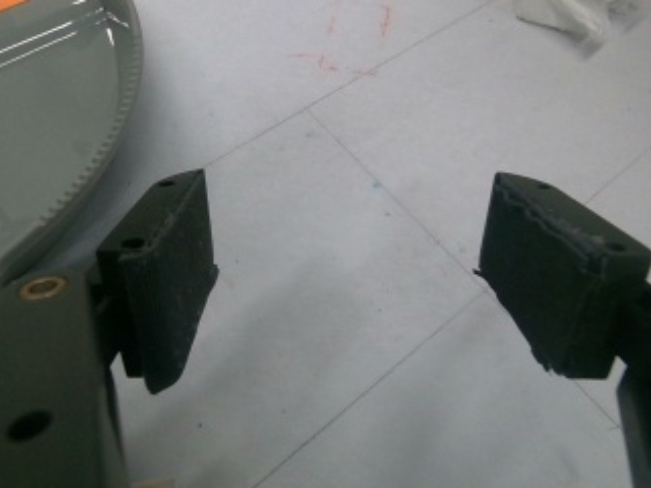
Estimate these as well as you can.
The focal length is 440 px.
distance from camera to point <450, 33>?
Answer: 19.0 centimetres.
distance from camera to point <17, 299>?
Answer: 7.3 centimetres.
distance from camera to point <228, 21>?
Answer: 19.0 centimetres.
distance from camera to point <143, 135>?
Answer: 16.3 centimetres.
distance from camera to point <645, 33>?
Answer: 19.0 centimetres.
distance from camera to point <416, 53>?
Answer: 18.4 centimetres.
